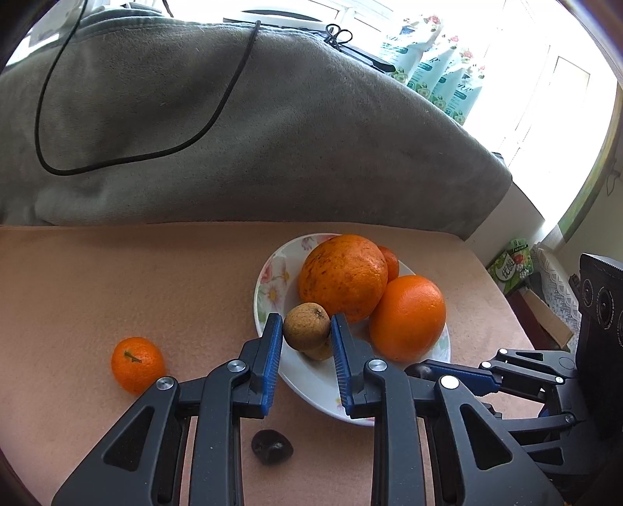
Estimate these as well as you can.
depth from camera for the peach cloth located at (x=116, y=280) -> 15.0 centimetres
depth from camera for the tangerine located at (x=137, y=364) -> 10.0 centimetres
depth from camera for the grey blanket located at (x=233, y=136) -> 15.5 centimetres
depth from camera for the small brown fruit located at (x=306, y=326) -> 11.5 centimetres
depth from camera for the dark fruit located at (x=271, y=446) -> 10.3 centimetres
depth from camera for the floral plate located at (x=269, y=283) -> 17.3 centimetres
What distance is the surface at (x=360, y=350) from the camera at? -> 8.8 centimetres
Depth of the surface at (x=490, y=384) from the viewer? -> 10.0 centimetres
